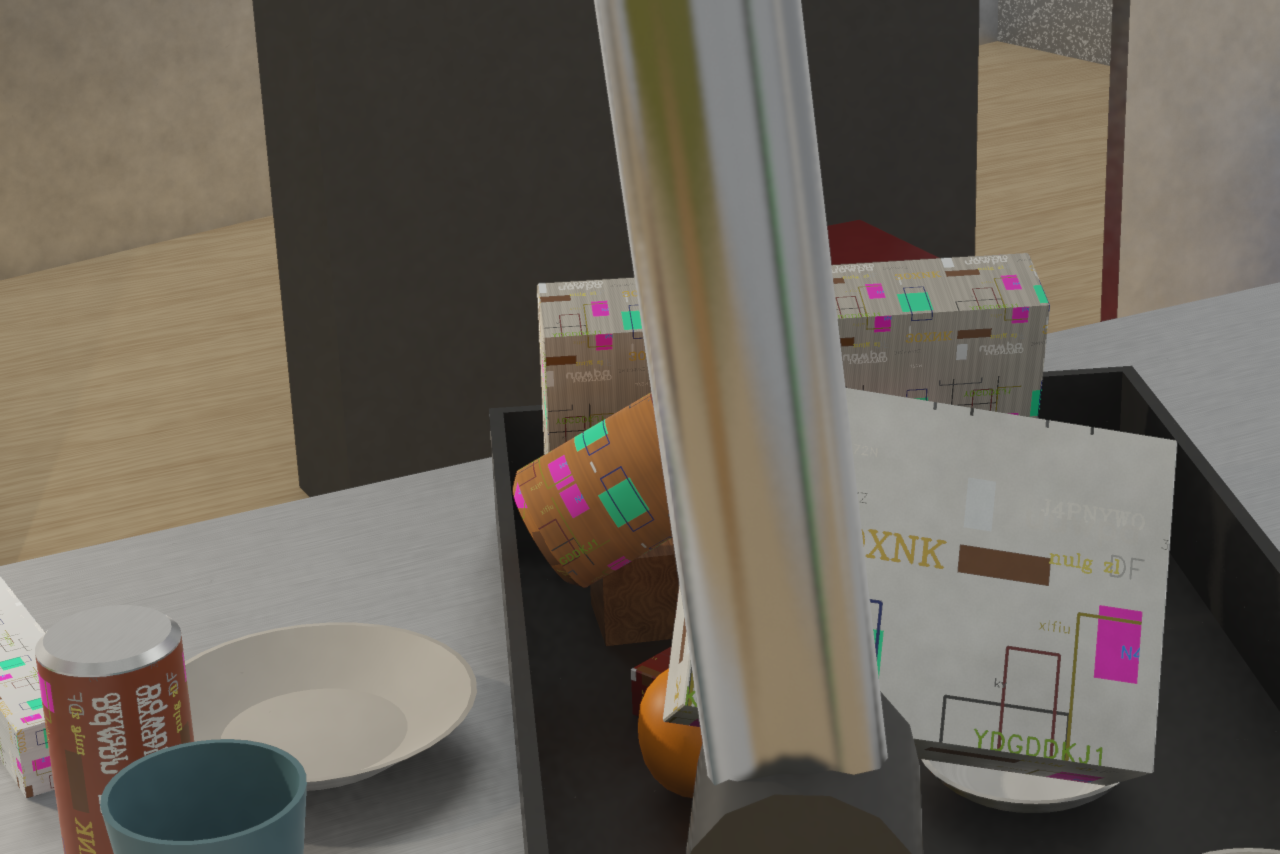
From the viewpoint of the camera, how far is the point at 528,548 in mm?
1459

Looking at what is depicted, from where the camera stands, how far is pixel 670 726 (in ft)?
3.774

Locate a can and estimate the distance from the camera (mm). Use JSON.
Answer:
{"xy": [108, 707], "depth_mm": 1086}

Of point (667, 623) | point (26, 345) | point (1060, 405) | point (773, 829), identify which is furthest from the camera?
point (26, 345)

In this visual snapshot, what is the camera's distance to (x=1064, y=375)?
1.494 m

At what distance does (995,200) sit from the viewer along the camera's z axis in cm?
414.5

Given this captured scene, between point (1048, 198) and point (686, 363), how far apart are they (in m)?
3.521

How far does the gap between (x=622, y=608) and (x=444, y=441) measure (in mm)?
1622

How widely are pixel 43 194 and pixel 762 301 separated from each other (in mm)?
3408

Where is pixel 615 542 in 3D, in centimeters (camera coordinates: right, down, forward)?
(-1.3, 6.0, 126.6)

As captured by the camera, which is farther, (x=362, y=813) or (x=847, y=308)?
(x=847, y=308)

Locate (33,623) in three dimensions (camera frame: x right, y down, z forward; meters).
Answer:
(-0.327, 0.106, 1.308)

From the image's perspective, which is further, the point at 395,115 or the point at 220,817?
the point at 395,115

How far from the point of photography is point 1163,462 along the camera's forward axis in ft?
3.666

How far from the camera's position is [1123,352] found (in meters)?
1.737

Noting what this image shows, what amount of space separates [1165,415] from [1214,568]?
125 millimetres

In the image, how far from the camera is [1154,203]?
265.5 cm

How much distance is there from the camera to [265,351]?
11.741 ft
